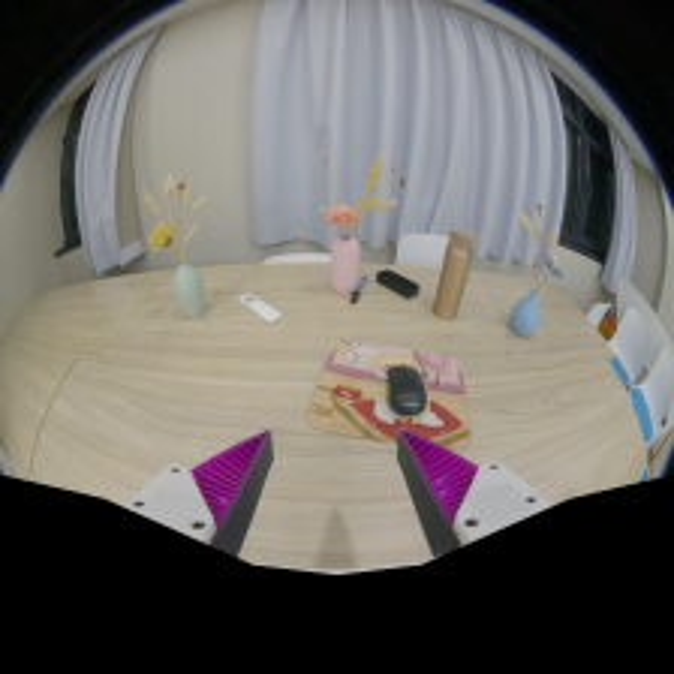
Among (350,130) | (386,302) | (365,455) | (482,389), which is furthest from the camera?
(350,130)

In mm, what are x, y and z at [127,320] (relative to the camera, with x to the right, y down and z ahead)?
(-584, -44, 557)

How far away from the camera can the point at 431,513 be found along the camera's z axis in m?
0.083

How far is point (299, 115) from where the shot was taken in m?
0.778

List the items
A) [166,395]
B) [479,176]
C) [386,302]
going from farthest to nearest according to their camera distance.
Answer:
[479,176] > [386,302] > [166,395]

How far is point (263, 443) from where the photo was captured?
13.5 cm

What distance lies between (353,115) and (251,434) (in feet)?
3.783

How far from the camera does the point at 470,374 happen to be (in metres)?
0.460

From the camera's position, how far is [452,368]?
18.45 inches

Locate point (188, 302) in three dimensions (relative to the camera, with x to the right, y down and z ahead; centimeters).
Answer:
(-34.0, -7.7, 52.8)

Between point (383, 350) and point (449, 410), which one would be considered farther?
point (383, 350)

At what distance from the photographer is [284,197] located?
1025 mm

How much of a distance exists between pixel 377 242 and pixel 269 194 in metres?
0.517

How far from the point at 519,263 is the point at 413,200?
84.0cm

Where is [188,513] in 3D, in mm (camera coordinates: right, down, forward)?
(-52, 62, 64)

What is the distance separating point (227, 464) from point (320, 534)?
0.219 m

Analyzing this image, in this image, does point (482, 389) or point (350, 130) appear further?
point (350, 130)

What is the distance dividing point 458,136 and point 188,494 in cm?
132.4

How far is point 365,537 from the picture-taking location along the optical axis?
24.2 cm

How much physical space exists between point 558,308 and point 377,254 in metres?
0.884

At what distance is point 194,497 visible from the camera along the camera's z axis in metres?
0.073

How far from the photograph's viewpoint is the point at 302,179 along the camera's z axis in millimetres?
971

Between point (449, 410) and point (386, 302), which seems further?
point (386, 302)
